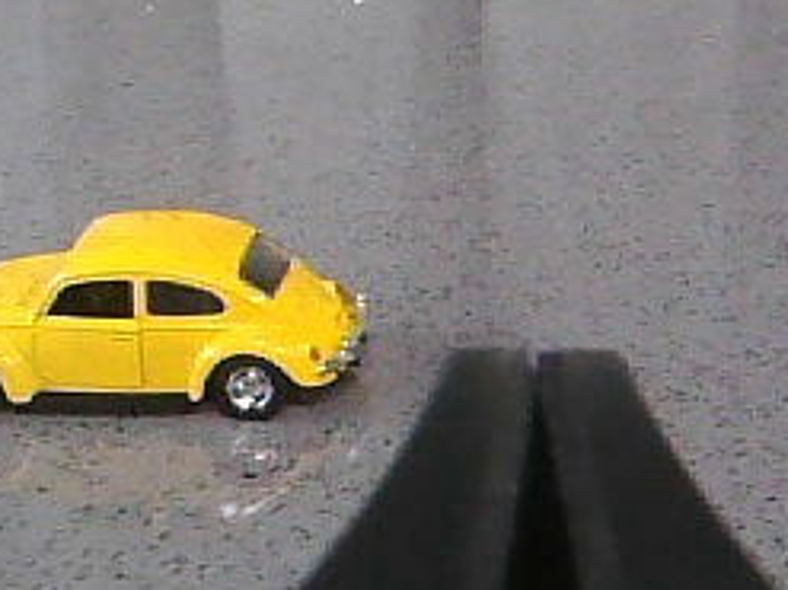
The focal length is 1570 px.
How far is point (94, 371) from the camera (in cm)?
38.3
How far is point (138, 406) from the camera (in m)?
0.391
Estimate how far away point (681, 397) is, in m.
0.391
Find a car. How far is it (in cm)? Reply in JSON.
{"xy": [183, 304], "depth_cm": 38.0}
